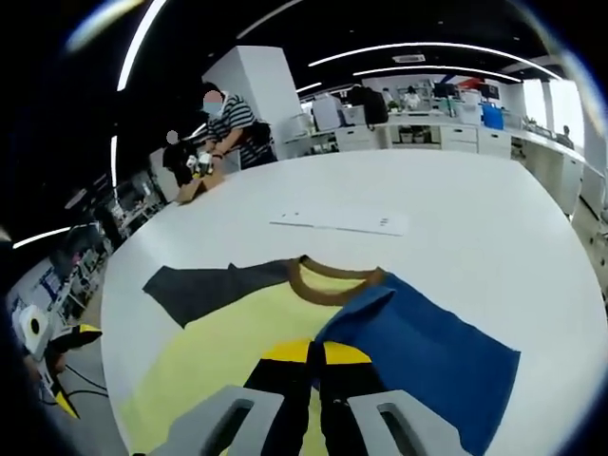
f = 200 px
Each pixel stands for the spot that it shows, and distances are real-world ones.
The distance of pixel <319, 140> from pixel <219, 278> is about 3111 mm.
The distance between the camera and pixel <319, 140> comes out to 2890 mm.
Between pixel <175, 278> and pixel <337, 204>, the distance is 415 mm.
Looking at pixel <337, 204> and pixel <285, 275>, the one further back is pixel <337, 204>.
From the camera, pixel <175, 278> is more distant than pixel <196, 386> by 219 mm.
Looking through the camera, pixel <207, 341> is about 215 mm away.
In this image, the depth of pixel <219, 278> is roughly 337 mm.
